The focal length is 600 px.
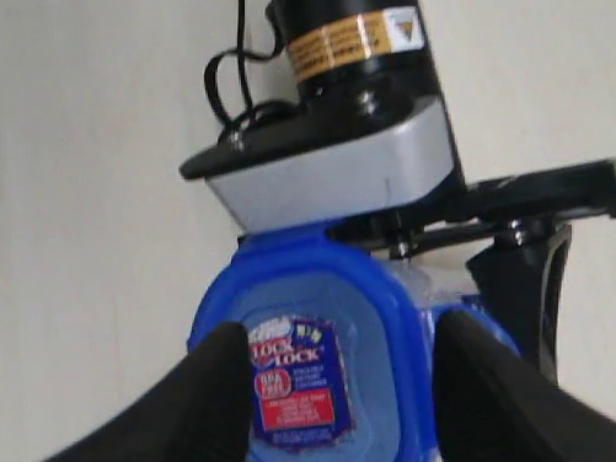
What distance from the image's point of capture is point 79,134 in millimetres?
364

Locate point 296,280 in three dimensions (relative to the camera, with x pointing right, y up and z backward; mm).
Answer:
(-3, -14, -171)

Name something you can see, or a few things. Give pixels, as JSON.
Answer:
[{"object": "clear container", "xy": [440, 285]}]

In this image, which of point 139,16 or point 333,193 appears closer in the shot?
point 333,193

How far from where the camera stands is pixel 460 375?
0.10 m

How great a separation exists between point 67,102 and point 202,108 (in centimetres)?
8.2

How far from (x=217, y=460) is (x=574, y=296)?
0.29 metres

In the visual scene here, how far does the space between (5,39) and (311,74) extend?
0.866ft

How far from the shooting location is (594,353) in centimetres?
32.9

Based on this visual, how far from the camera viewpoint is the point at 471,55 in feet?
1.20

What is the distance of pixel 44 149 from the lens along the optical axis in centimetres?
36.3

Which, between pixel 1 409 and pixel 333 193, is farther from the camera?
pixel 1 409

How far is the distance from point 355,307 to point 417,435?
0.04m

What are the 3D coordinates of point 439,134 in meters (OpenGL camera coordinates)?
(0.038, 0.028, -0.174)

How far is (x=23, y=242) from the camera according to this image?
13.91 inches

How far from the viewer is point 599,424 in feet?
0.25

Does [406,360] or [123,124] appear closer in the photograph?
[406,360]

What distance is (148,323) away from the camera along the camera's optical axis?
1.120 ft
